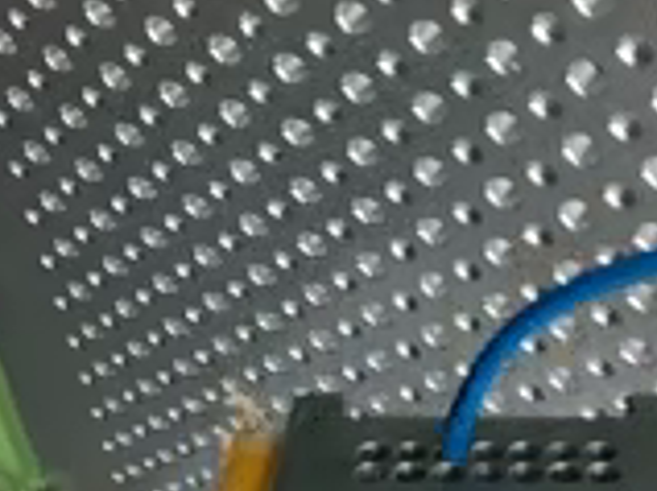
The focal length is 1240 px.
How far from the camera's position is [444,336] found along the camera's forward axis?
1.176ft

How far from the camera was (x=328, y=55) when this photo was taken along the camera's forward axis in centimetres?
31.1

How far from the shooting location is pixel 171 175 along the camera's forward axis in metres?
0.376

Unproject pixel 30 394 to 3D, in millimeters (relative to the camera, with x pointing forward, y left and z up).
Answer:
(514, 119, -60)

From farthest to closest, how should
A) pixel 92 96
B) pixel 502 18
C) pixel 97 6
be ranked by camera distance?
1. pixel 92 96
2. pixel 97 6
3. pixel 502 18

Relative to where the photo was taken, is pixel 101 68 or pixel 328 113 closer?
pixel 328 113

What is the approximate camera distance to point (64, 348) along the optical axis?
0.475m

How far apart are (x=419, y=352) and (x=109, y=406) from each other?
0.546 ft

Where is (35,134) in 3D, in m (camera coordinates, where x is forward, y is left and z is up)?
(0.397, 0.089, 0.034)

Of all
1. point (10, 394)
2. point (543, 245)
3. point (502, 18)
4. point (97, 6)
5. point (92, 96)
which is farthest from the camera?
point (10, 394)

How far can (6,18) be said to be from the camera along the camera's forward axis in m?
0.368

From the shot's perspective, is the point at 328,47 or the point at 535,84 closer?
the point at 535,84

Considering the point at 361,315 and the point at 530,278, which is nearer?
the point at 530,278

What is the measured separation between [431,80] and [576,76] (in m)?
0.037

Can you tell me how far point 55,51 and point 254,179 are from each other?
0.068 meters

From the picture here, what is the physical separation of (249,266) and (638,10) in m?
0.164

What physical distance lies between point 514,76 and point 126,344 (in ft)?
0.704

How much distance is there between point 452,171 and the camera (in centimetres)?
31.2

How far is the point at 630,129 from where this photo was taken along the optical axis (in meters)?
0.278

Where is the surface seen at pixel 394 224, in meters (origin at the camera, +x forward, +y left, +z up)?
(0.336, -0.018, 0.006)

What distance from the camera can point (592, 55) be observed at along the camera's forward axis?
0.879 ft

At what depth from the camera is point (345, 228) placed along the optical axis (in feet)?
1.156

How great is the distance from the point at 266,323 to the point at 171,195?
0.169ft
